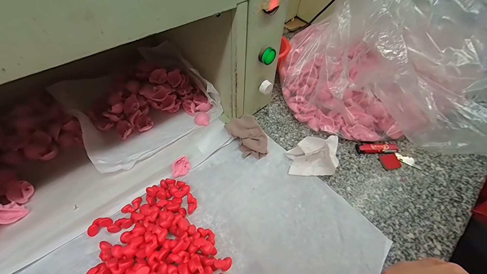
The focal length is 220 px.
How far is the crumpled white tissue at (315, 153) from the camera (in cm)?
39.3
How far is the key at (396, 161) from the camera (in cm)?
41.4
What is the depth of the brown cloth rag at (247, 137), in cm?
41.4
